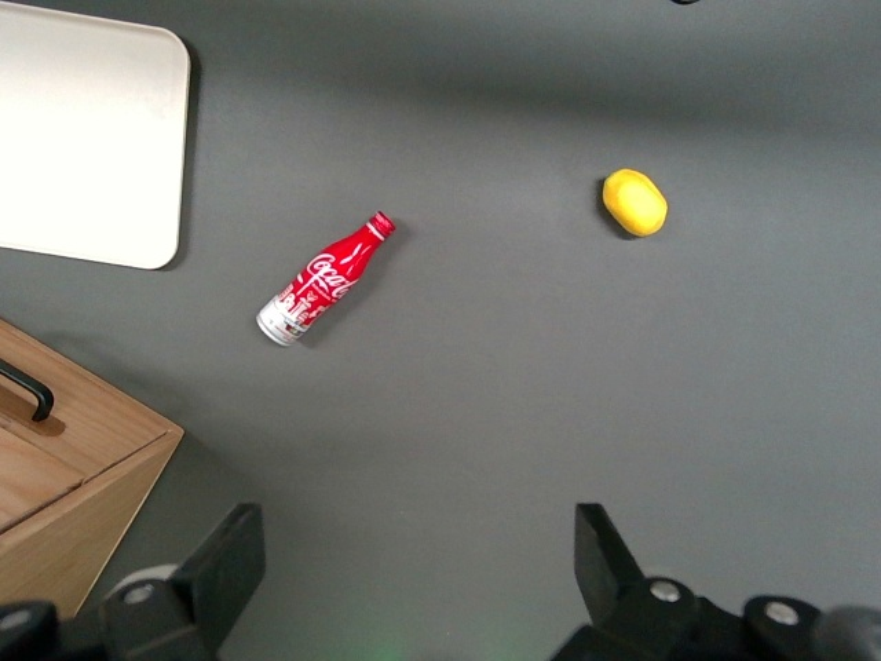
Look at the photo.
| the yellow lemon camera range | 0.58 m |
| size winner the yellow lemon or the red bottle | The red bottle |
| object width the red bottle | 0.05 m |
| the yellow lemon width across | 0.06 m |
